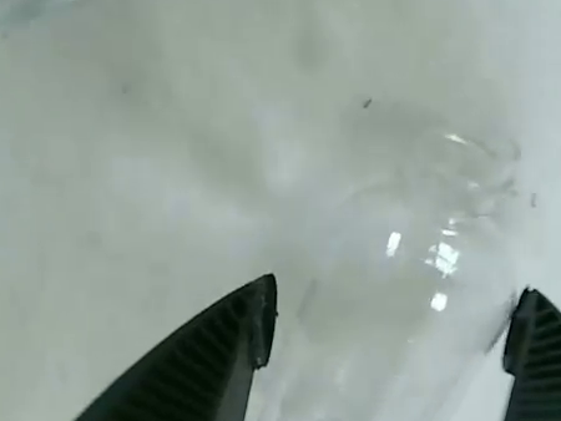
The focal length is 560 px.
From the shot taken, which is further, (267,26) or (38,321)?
(38,321)

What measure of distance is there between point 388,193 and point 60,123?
8.3cm

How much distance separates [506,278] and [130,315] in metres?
0.105

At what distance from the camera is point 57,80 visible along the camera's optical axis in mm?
142

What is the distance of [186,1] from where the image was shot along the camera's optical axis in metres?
0.127

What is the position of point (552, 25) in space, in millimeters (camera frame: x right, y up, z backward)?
(55, 37, -111)

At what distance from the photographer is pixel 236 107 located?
5.25 inches

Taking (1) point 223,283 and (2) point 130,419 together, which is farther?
(1) point 223,283

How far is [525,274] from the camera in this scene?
0.436 feet

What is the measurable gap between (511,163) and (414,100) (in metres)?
0.026

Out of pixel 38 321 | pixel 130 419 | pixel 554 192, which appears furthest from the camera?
pixel 38 321

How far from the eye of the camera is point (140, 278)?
160mm

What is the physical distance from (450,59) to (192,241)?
78mm

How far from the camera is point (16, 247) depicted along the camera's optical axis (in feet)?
0.542

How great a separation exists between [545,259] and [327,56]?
0.230 feet

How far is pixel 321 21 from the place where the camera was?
0.399ft

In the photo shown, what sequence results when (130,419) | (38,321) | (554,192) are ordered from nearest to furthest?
(130,419)
(554,192)
(38,321)

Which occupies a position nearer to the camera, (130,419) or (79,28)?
(130,419)

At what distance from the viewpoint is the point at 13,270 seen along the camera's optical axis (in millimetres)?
169

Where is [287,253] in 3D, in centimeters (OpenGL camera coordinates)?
(0.2, -1.1, -14.6)

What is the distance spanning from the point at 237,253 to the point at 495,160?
0.068m

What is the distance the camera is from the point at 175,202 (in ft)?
0.484

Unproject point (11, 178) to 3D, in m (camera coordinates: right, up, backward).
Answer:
(-0.071, 0.008, -0.156)
